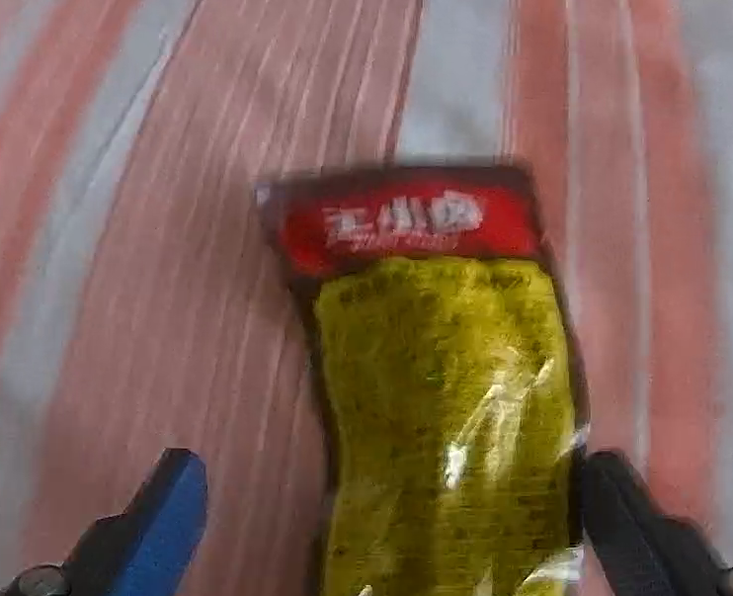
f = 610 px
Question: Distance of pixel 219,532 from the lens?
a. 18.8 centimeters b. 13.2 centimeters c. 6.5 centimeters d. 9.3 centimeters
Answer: b

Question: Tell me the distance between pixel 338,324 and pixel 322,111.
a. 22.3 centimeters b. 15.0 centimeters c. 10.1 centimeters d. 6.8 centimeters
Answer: d

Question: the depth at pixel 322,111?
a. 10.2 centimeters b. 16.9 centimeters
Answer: b

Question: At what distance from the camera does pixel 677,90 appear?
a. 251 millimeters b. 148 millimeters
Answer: b

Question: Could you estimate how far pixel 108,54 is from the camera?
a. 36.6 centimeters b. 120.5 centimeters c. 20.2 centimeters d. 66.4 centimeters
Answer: c

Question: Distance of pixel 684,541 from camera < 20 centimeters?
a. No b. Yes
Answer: b

